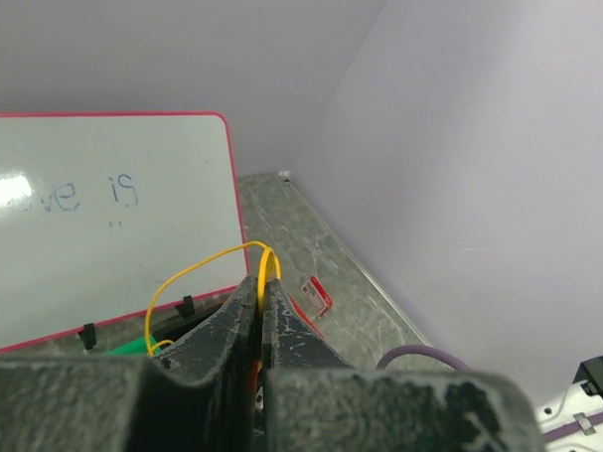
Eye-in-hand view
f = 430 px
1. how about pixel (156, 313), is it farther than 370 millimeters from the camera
Yes
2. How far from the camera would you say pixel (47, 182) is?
554 millimeters
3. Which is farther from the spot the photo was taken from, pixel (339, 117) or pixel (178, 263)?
Pixel (339, 117)
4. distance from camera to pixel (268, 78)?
837 millimeters
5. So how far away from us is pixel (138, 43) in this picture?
609 millimeters
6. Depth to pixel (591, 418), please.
351 millimeters
